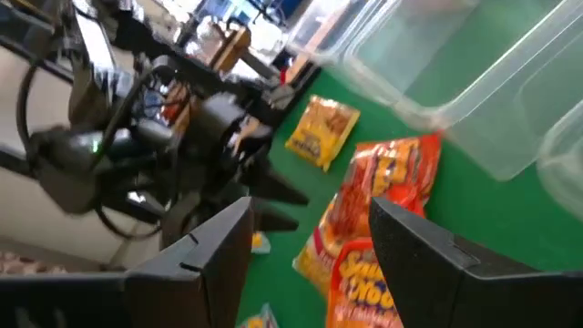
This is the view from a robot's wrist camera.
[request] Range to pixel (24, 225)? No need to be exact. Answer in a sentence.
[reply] From the lens, pixel (24, 225) is about 109 inches away.
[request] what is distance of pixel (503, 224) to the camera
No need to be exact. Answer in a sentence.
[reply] Seen from the camera, pixel (503, 224) lies at a depth of 11 inches.
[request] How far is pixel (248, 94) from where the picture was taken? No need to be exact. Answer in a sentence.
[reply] The estimated depth of pixel (248, 94) from the camera is 26 inches.
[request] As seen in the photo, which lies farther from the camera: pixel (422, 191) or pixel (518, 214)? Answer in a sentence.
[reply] Of pixel (422, 191) and pixel (518, 214), the one sitting further away is pixel (422, 191).
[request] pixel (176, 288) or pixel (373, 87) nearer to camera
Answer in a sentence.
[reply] For pixel (176, 288) versus pixel (373, 87), closer to the camera is pixel (176, 288).
